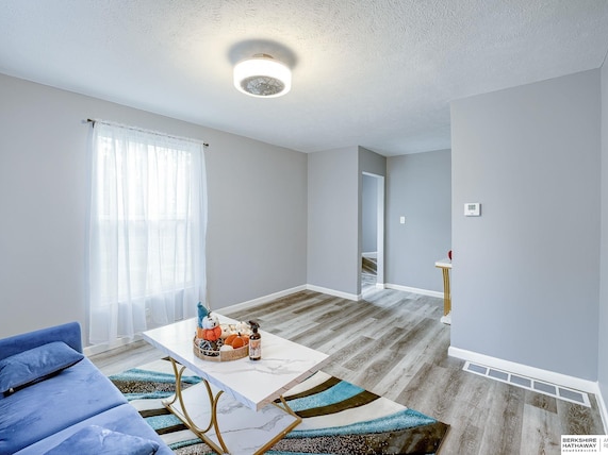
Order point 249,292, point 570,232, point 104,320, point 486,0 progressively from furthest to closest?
1. point 249,292
2. point 104,320
3. point 570,232
4. point 486,0

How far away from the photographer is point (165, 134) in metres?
3.14

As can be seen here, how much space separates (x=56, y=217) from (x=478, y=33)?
3.48 meters

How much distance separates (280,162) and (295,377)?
365 centimetres

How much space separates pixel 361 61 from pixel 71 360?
2.70 m

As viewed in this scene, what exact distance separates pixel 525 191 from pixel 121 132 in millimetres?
3696

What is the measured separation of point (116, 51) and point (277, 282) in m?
3.51

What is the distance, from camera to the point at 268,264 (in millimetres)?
4476

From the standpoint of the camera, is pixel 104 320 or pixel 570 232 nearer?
pixel 570 232

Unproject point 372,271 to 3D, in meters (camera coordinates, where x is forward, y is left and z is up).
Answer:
(6.95, -1.62, -1.06)

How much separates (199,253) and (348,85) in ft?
8.09

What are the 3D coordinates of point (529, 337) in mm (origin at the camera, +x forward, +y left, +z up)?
(2435, -1861, -911)

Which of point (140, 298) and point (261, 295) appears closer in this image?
point (140, 298)

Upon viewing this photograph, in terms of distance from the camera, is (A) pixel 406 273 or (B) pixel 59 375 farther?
(A) pixel 406 273

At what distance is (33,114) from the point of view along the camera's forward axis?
237 centimetres

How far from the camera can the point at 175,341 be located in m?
1.87

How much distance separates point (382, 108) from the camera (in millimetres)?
2976

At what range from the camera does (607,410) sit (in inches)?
73.9

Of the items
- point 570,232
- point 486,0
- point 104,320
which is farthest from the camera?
point 104,320

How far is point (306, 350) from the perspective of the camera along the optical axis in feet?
5.83

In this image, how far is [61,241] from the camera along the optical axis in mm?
2518

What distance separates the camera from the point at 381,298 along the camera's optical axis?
4.76 m

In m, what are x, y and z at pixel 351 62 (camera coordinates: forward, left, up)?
(2.07, -0.34, 1.18)
